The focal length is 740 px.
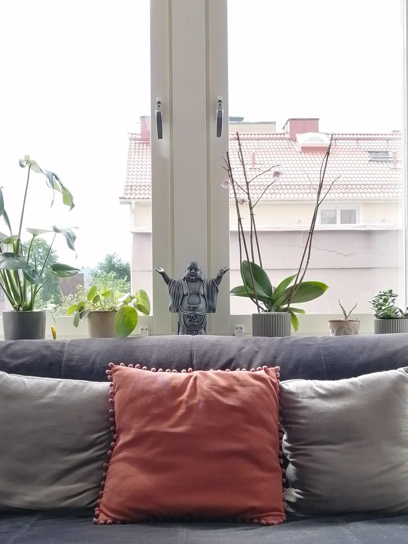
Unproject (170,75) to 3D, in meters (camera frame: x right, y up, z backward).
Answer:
(-0.12, 0.68, -2.58)

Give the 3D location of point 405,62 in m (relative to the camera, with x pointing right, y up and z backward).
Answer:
(0.69, 0.72, -2.60)

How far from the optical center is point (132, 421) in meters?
1.91

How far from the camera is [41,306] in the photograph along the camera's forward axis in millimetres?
2548

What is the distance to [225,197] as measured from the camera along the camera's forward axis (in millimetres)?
2562

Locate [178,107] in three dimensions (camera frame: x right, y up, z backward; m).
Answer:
(-0.09, 0.56, -2.55)

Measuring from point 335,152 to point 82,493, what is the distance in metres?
1.44

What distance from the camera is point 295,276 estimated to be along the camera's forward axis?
2.40 metres

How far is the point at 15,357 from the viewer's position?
7.07 feet

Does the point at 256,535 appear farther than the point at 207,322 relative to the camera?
No

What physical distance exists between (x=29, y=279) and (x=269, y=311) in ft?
2.53

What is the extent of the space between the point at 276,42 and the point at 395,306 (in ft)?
3.28

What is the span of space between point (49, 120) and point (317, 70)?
95cm

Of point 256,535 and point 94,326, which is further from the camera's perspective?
point 94,326

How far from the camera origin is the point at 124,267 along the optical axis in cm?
258

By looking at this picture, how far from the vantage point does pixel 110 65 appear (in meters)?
2.62

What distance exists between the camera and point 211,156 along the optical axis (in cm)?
257

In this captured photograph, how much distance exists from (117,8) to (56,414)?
1463mm

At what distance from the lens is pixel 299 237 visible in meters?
2.59

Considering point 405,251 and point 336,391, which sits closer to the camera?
point 336,391

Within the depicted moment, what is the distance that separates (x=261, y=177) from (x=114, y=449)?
1.12 metres
